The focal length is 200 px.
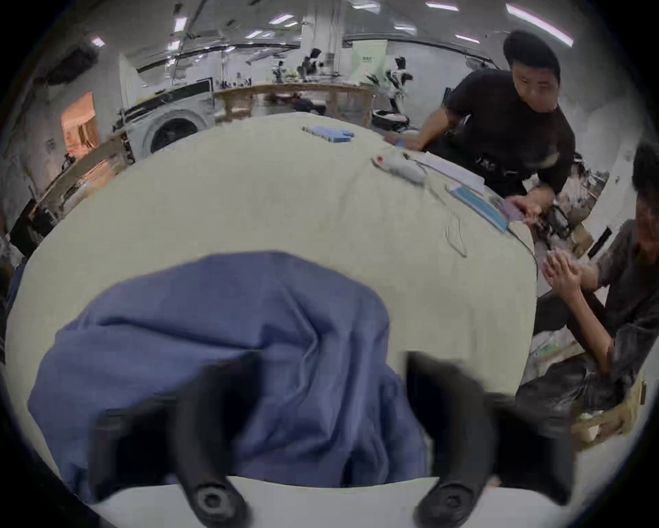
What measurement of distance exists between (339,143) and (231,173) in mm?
304

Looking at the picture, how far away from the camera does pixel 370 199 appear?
0.944 ft

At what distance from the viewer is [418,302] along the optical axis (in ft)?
0.591

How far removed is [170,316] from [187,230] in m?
0.164

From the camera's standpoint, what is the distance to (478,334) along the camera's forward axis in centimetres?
16.0

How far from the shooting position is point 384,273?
7.87 inches

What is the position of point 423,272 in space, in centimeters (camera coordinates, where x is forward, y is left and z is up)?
(20.6, -10.6, -0.8)

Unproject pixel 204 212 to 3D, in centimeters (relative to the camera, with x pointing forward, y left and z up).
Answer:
(24.1, 18.2, 7.5)

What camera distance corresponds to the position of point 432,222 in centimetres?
26.7

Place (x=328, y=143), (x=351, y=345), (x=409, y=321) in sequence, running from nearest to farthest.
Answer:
(x=351, y=345)
(x=409, y=321)
(x=328, y=143)

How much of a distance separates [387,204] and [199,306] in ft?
0.901

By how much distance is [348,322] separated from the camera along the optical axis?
0.117 m

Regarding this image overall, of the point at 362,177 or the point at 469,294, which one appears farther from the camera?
the point at 362,177

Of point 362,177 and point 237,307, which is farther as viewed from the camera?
point 362,177

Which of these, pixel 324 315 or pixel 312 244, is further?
pixel 312 244

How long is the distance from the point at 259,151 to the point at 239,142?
0.130 m

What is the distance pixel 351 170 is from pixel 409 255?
22.3 centimetres

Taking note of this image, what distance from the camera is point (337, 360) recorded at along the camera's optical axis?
0.104 meters

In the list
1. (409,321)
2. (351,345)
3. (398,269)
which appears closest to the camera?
(351,345)

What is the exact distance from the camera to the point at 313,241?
220 mm

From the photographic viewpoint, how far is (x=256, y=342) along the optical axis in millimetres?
104

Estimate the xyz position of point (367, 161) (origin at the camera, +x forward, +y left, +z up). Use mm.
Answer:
(392, -84, 230)

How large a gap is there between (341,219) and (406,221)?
96mm
